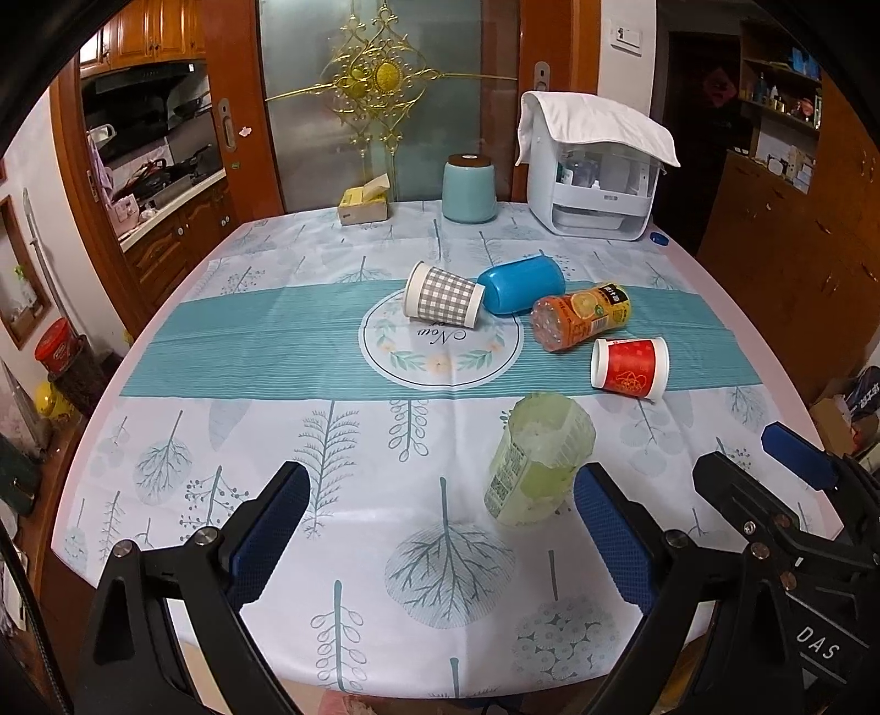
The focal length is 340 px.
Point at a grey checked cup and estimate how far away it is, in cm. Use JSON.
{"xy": [443, 297], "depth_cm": 37.7}
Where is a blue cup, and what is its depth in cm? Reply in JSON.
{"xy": [523, 283], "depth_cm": 40.1}
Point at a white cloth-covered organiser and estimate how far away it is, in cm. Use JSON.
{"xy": [597, 181], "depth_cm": 51.9}
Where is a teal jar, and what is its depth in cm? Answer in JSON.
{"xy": [469, 187], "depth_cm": 58.2}
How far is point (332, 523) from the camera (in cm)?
25.2
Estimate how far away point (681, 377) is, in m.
0.357
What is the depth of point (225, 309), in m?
0.464
